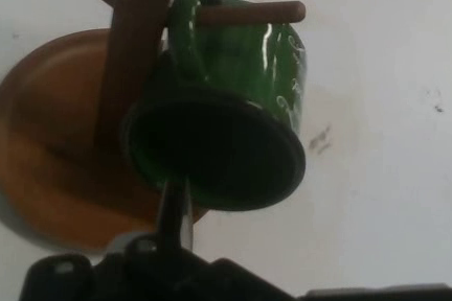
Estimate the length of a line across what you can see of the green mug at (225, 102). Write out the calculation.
True size ~ 7.3 cm
Edges: (153, 73), (297, 132)
Apparent size = sqrt((297 - 153)**2 + (132 - 73)**2) = 156 px
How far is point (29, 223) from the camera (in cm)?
34.9
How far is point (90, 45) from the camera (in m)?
0.40
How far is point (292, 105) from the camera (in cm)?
29.9
